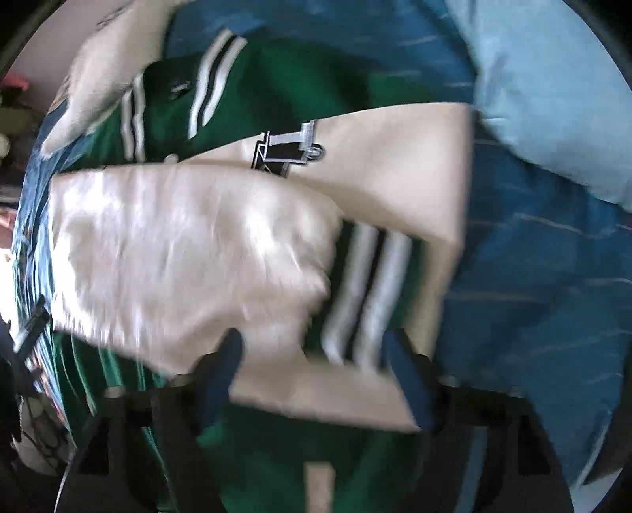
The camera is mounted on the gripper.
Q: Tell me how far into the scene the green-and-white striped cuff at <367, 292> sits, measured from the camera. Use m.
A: 0.185 m
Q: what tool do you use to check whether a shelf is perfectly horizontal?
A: a spirit level
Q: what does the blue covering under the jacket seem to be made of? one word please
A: fabric
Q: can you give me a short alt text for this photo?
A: a green and cream jacket with striped trim lies folded on blue bedding, with dark gripper jaws in front.
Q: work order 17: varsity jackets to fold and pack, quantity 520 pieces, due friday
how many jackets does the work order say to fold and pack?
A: 520 pieces
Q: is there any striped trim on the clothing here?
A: yes, there are white stripes on the green knit trim.
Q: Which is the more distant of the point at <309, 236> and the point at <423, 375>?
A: the point at <309, 236>
